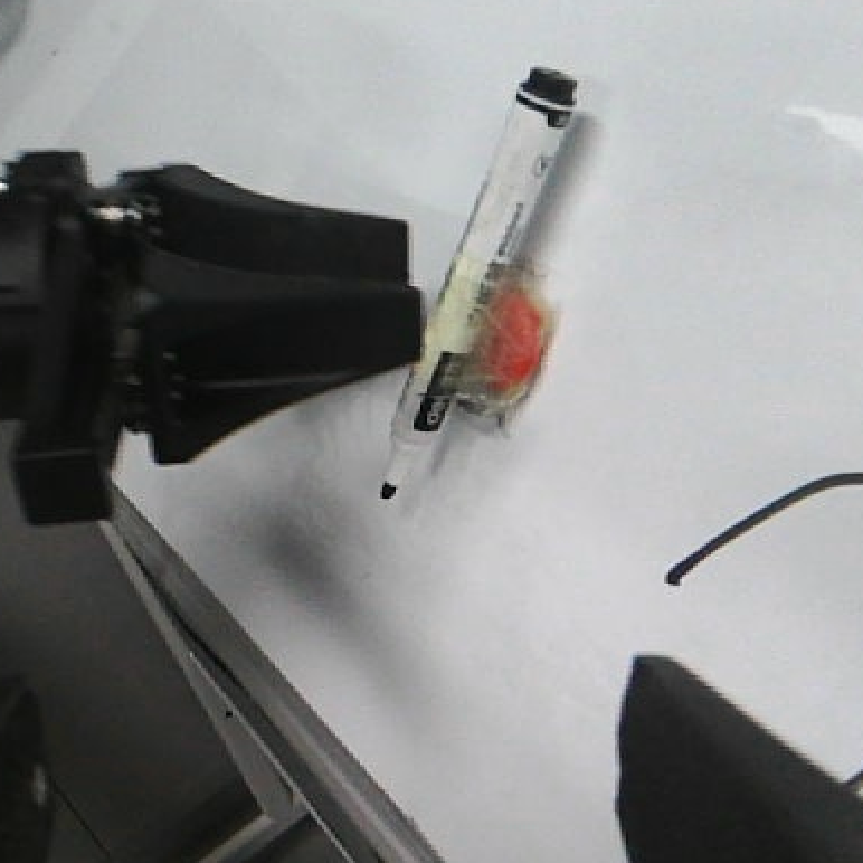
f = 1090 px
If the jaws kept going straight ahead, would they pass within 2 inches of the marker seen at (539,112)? no
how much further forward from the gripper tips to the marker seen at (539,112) 0.19 meters
